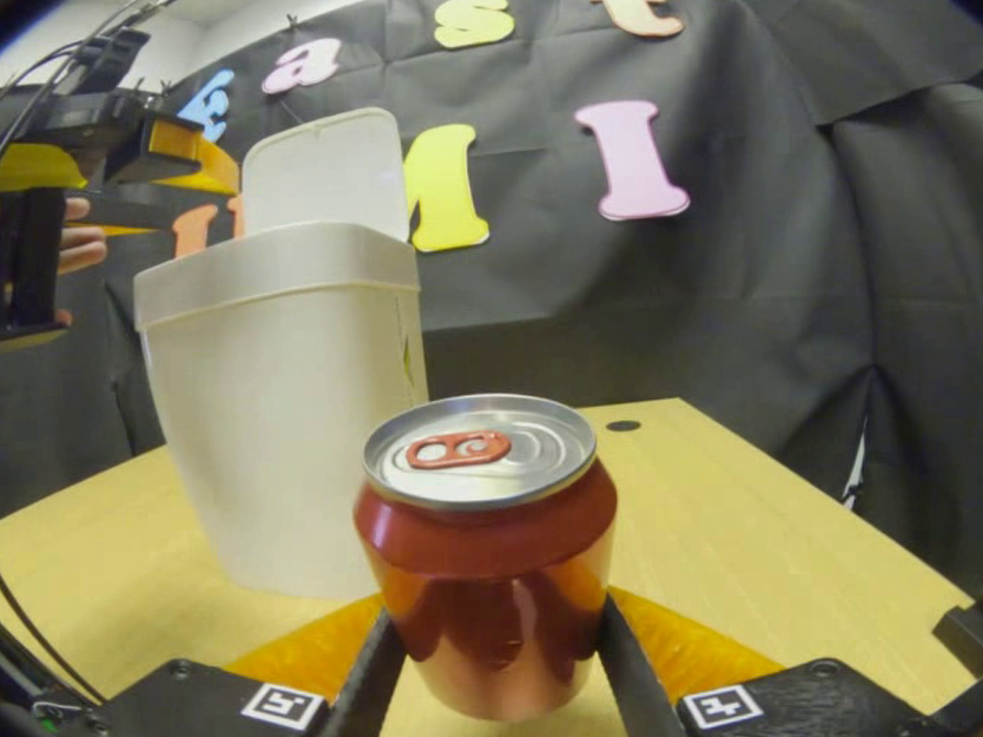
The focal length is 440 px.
[request] In this gripper camera view, is the lid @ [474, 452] narrow enough to fit between fingers that open to 0.03 m? Answer yes or no.
[reply] No.
[request] Relative to the can @ [485, 505], where is the lid @ [474, 452] along the camera's left/right, up/down and forward/back axes? (in m) Positive means right and down and forward.
[reply] [-0.003, -0.009, 0.014]
